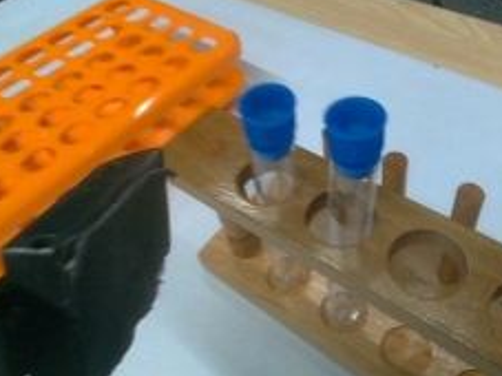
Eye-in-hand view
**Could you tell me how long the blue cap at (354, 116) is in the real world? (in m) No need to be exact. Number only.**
0.02

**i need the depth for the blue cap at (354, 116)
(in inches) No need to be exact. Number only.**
5

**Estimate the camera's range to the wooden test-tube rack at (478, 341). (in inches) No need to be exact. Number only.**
5

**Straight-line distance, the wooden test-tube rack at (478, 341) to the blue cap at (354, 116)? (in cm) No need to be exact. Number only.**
7

